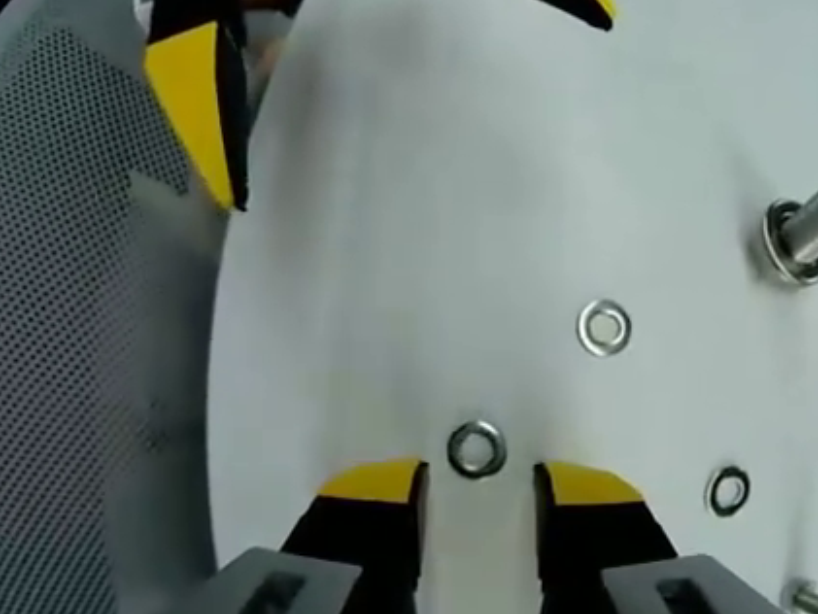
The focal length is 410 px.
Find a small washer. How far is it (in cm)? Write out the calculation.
Location: (477, 432)
Endpoints: (447, 449), (506, 449)
Apparent size = 506 − 447 = 59 px
Actual size ≈ 1.9 cm
Depth = focal length × actual size ÷ apparent size = 410 × 1.9 ÷ 59 = 13.2 cm
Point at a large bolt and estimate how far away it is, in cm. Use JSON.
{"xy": [801, 236], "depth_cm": 11.0}
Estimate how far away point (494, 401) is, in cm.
13.1
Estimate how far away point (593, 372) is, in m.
0.13
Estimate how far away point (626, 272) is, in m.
0.14
